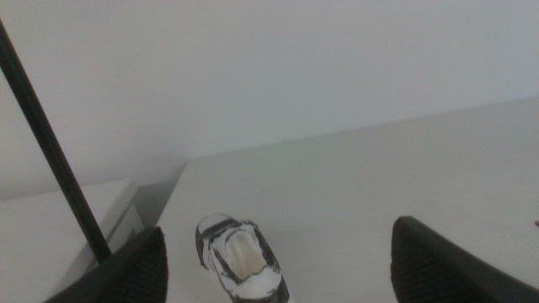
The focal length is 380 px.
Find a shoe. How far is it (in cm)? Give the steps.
Position in the image: (240, 265)
Opposite edges: (218, 277), (269, 246)
Span in pixels = √((269 − 218)² + (277 − 246)²) = 60 px
Physical span ≈ 4.7 cm
Distance from the camera = focal length × physical span ÷ span in pixels = 380 × 4.7 ÷ 60 = 29.8 cm
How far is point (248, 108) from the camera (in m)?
0.62
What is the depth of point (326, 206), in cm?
44.7
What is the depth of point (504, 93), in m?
0.59
